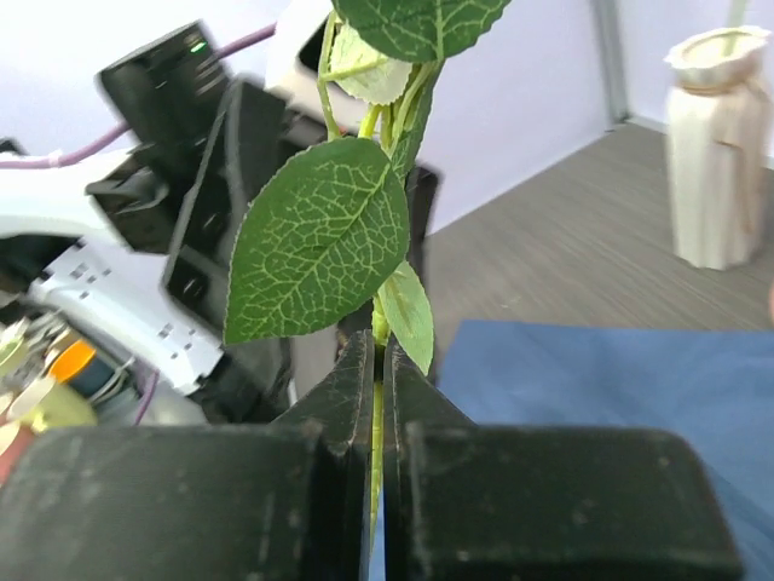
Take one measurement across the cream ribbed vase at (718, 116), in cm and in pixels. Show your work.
Physical size ≈ 24.6 cm
Edges: (717, 30), (720, 269)
Size in the image = √((720 − 717)² + (269 − 30)²) = 239 px
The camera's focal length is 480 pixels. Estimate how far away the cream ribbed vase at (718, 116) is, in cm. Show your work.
Distance from the camera = focal length × physical size ÷ size in the image = 480 × 24.6 ÷ 239 = 49.4 cm
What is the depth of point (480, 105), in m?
0.799
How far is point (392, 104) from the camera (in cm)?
11.6
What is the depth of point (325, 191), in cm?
10.3
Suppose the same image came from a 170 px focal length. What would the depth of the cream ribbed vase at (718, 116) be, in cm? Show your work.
Distance from the camera = focal length × physical size ÷ size in the image = 170 × 24.6 ÷ 239 = 17.5 cm
